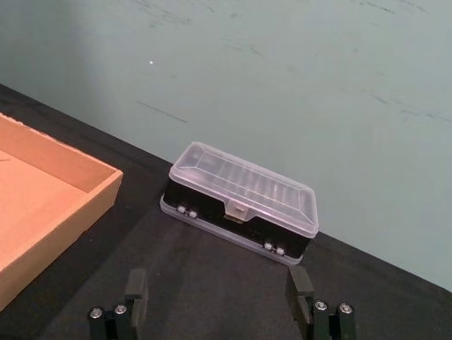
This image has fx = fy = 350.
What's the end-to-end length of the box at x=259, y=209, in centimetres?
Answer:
I'd put the box at x=259, y=209 at 15.1 centimetres.
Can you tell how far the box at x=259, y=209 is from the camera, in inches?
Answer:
The box at x=259, y=209 sits about 13.1 inches away.
